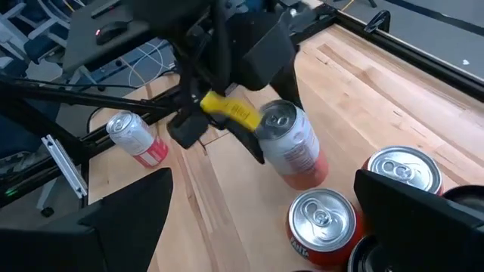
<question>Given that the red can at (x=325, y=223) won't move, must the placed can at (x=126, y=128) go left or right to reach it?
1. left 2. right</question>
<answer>2.</answer>
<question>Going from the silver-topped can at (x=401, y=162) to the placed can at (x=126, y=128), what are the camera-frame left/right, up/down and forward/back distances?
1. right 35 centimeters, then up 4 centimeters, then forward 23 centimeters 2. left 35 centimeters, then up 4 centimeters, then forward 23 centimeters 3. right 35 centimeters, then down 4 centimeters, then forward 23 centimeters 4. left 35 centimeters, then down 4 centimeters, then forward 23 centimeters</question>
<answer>2.</answer>
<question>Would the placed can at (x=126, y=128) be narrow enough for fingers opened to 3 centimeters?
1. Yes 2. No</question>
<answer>2.</answer>
